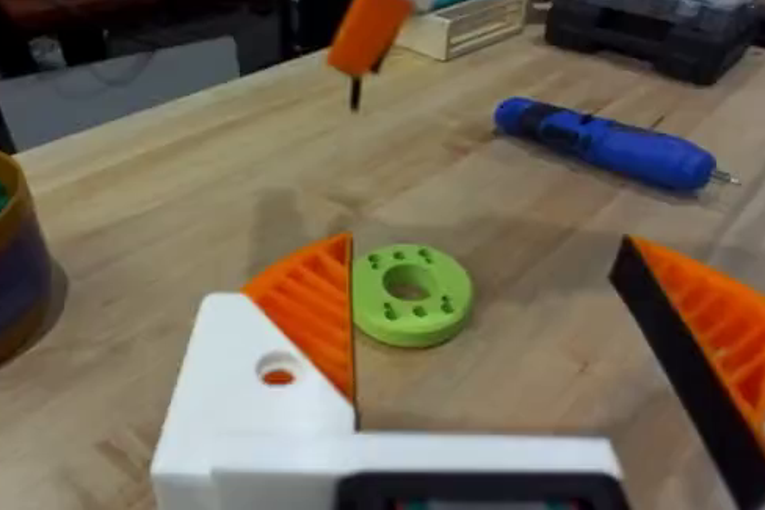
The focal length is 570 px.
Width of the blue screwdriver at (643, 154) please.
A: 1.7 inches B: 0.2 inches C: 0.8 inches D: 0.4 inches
A
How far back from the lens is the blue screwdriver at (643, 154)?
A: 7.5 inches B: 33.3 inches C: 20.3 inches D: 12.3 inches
C
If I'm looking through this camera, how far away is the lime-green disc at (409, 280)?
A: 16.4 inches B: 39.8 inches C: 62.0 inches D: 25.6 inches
A
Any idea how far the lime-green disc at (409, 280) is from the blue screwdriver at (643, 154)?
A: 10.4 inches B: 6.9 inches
A
